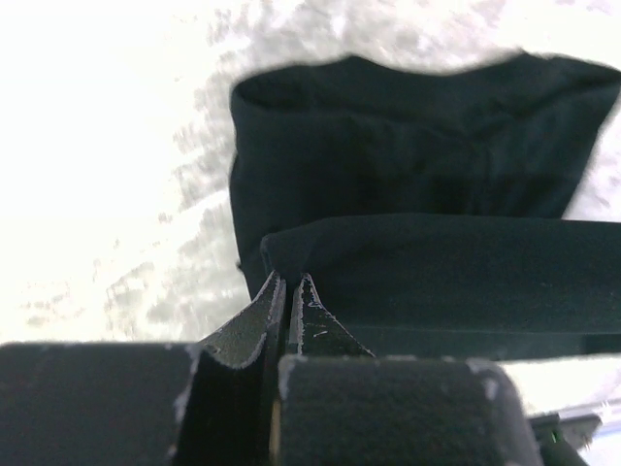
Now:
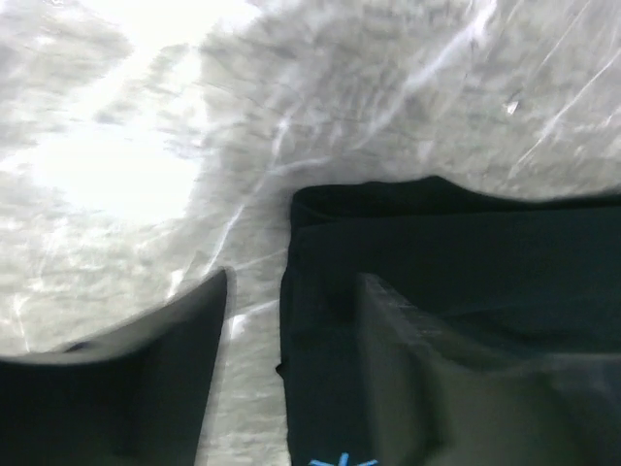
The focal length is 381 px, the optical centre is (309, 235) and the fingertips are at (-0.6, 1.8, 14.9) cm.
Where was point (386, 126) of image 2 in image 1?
[301, 5]
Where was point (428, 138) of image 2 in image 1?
[340, 13]
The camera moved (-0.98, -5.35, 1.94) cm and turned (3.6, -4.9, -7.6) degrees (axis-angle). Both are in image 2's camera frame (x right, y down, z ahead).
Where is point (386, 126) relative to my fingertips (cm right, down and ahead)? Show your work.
In image 1: (301, 5)
Lens distortion: small
With the camera's turn undone = (301, 5) rotated by (-3.6, 4.9, 7.6) degrees = (361, 38)
Disparity in y = 38 - 126 = -88 px
Pixels from centre = 38 - 235 = -197 px
Depth = (focal length * move down - pixels from centre * move ahead) / disparity = (381 * (-5.35) - (-197) * 1.94) / (-88) = (-2038.35 - (-382.18)) / (-88) = -1656.17 / (-88) = 18.8 cm
Right of the camera = (x - centre x) * depth / focal length = (386 - 309) * 18.8 / 381 = 3.8 cm
Down from the camera = (y - centre y) * depth / focal length = (126 - 235) * 18.8 / 381 = -5.4 cm
Offset = (right, down, depth) - fingertips = (3.8, -5.4, 18.8) - (-0.6, 1.8, 14.9) = (4.4, -7.2, 3.9) cm
If I closed now, would that point be between the fingertips? no
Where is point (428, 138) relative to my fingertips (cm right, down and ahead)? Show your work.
In image 1: (340, 13)
Lens distortion: small
With the camera's turn undone = (340, 13) rotated by (-3.6, 4.9, 7.6) degrees = (399, 49)
Disparity in y = 49 - 138 = -89 px
Pixels from centre = 49 - 235 = -186 px
Depth = (focal length * move down - pixels from centre * move ahead) / disparity = (381 * (-5.35) - (-186) * 1.94) / (-89) = (-2038.35 - (-360.84)) / (-89) = -1677.51 / (-89) = 18.8 cm
Right of the camera = (x - centre x) * depth / focal length = (428 - 309) * 18.8 / 381 = 5.9 cm
Down from the camera = (y - centre y) * depth / focal length = (138 - 235) * 18.8 / 381 = -4.8 cm
Offset = (right, down, depth) - fingertips = (5.9, -4.8, 18.8) - (-0.6, 1.8, 14.9) = (6.5, -6.6, 3.9) cm
If I closed now, would that point be between the fingertips? no
